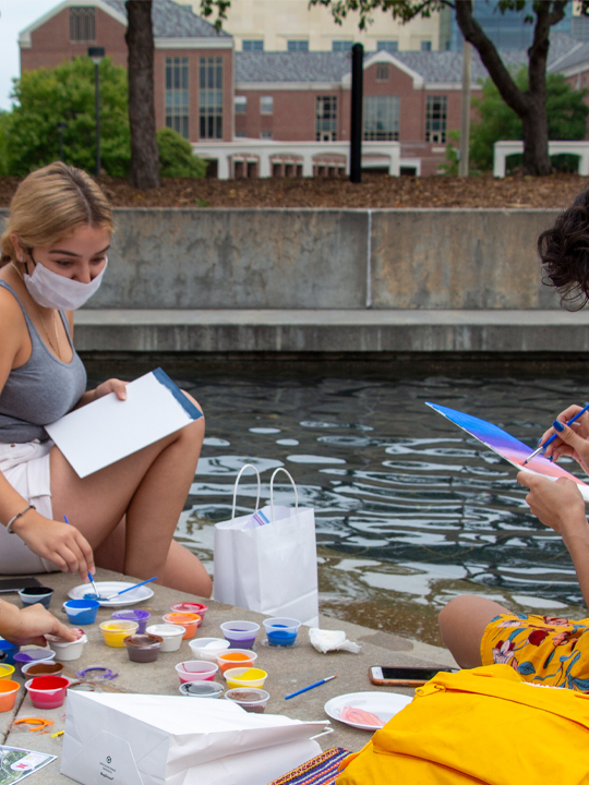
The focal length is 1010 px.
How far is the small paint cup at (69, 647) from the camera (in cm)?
268.2
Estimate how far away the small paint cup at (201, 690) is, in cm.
245.1
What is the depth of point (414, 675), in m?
2.59
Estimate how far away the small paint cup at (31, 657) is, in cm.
264.6
